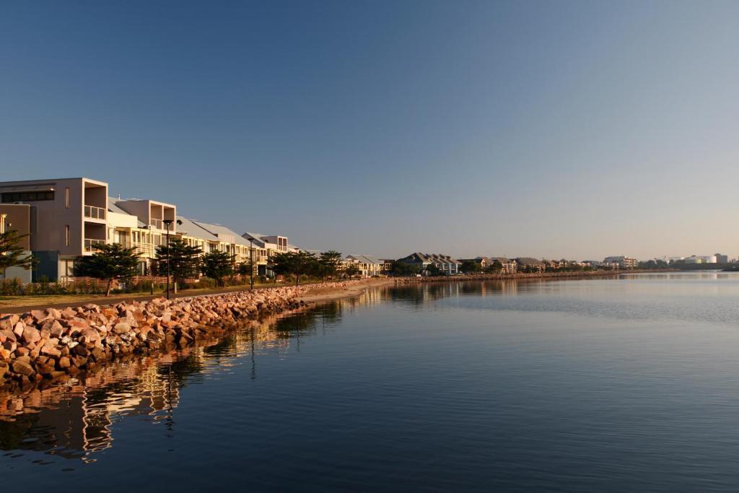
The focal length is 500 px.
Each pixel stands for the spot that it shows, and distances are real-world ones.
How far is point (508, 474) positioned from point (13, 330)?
2208 cm

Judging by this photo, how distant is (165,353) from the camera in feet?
89.2

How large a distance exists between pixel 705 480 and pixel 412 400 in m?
8.40

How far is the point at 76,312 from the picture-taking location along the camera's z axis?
2814 centimetres

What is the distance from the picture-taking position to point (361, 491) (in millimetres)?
10008

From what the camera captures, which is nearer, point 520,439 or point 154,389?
point 520,439

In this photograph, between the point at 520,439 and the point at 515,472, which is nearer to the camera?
the point at 515,472

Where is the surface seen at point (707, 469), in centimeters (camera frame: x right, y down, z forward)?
(740, 488, 1098)

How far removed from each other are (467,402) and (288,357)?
11273mm

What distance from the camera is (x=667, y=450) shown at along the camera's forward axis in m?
12.1

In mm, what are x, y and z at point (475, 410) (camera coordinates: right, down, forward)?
(3292, 5066, 15500)

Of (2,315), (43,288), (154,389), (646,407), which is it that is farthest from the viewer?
(43,288)

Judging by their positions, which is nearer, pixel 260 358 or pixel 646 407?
pixel 646 407

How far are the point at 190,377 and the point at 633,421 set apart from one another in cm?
1624

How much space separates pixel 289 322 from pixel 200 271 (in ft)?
94.1

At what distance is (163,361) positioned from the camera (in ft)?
80.3

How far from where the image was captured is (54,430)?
14.0 meters

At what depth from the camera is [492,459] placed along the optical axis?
38.1 ft

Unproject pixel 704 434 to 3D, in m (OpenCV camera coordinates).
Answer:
(8.79, 4.94, 13.14)

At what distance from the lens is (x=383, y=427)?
1395 centimetres

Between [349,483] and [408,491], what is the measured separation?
1255mm

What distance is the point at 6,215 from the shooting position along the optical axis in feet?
165

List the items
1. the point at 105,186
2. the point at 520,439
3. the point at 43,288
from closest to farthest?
the point at 520,439 < the point at 43,288 < the point at 105,186
